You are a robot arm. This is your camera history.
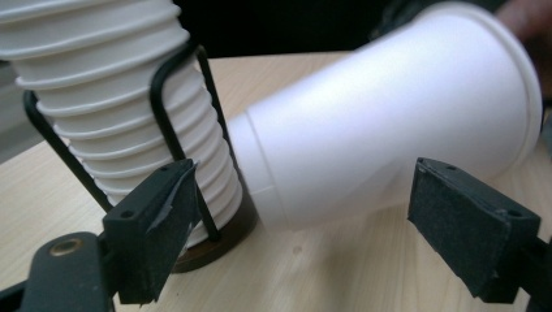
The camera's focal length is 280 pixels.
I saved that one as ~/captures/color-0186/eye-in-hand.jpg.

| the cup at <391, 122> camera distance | 4.7 in |
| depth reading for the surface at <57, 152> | 6.3 in |
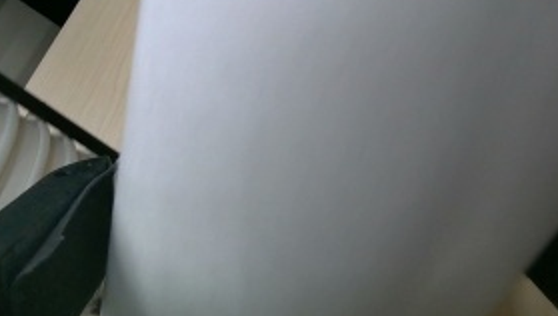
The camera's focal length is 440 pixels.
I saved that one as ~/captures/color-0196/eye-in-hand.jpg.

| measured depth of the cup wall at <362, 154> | 2.2 in |
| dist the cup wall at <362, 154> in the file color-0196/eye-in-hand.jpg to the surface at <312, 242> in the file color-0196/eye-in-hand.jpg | 0.6 in |
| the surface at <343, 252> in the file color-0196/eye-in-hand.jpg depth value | 2.5 in |
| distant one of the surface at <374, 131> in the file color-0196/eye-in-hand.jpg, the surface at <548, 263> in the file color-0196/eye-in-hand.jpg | the surface at <548, 263> in the file color-0196/eye-in-hand.jpg |
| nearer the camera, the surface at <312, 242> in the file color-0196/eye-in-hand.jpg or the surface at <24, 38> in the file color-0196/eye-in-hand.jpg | the surface at <312, 242> in the file color-0196/eye-in-hand.jpg |
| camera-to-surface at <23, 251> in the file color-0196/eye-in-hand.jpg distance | 2.5 in |
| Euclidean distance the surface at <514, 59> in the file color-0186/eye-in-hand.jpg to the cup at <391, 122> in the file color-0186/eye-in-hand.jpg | 2.2 in |
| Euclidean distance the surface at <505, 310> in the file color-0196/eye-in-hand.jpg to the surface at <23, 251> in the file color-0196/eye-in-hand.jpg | 4.7 in |
